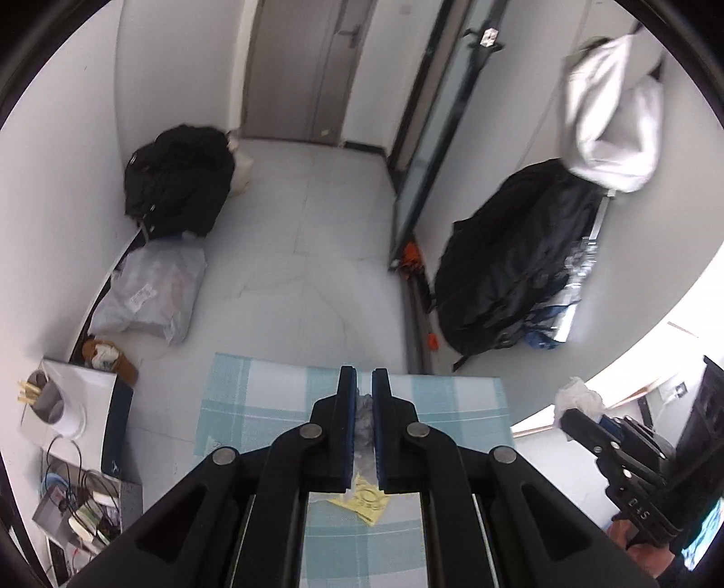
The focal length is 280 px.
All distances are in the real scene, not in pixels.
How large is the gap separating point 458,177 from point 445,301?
19.74 inches

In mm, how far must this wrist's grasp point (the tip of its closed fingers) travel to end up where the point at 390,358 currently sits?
788

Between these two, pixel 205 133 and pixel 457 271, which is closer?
pixel 457 271

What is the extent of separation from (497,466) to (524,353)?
0.59 m

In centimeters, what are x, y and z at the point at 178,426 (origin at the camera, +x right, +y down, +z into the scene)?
(-49.9, 32.0, 59.0)

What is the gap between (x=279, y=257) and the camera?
1.07 meters

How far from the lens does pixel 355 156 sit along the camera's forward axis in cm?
194.0

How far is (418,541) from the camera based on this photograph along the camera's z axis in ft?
0.80

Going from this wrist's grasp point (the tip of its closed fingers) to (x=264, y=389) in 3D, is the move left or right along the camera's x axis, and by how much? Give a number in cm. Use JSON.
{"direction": "left", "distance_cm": 12.2}

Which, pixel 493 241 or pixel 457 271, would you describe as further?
pixel 457 271

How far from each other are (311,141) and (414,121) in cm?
87.6

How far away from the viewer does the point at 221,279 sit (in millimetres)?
930

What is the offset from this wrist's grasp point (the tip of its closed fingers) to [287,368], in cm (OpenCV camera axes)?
(-9.7, 4.4, 22.0)

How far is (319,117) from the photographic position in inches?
71.04

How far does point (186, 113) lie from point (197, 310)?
1.20 m

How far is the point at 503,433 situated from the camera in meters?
0.35

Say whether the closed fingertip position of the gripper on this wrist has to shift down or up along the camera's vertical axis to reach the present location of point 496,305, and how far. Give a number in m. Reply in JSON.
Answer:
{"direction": "up", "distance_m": 0.041}

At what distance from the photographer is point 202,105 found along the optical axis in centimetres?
116.7

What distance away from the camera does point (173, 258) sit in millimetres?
790

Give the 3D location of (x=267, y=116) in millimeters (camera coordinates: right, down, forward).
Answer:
(-750, -1536, 1744)

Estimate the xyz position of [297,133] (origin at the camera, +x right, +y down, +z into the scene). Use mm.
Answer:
(-517, -1426, 1897)

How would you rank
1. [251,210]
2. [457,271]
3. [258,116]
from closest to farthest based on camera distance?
[457,271], [251,210], [258,116]

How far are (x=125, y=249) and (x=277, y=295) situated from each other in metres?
0.68

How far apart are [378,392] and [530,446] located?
3.324 ft

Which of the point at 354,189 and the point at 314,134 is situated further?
the point at 314,134

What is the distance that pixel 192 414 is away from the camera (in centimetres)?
62.6

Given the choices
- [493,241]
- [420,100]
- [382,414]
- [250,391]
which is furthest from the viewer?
[420,100]
